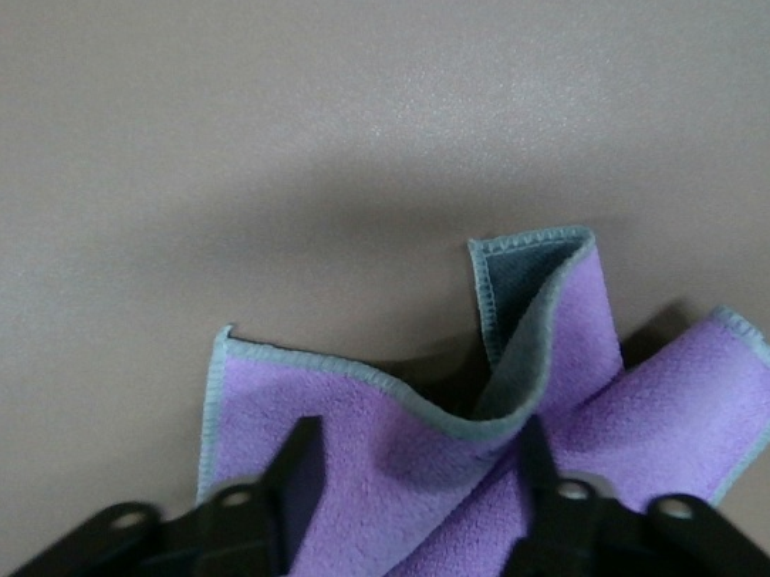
- Move the end effector until it points at the cloth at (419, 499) — how far in each direction, sideways and vertical?
a. left 0.1 cm, then up 2.4 cm
b. left 0.1 cm, then down 2.4 cm
- b. left 0.1 cm, then down 2.4 cm
- Looking at this photo, what's the depth of the cloth?
a. 9.1 cm
b. 17.3 cm
- b. 17.3 cm
